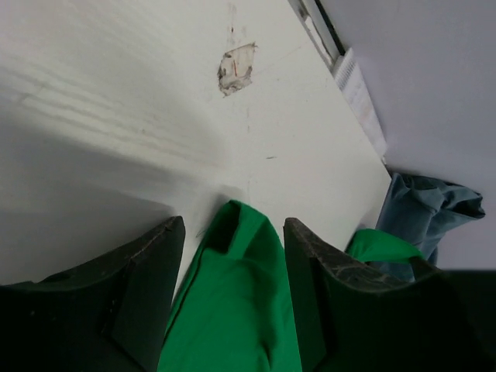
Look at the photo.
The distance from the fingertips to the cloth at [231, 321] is 11 centimetres.
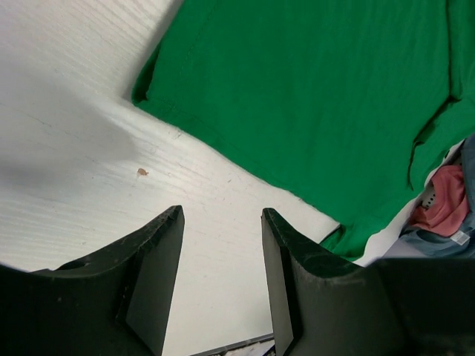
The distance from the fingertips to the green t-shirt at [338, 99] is 15 centimetres.
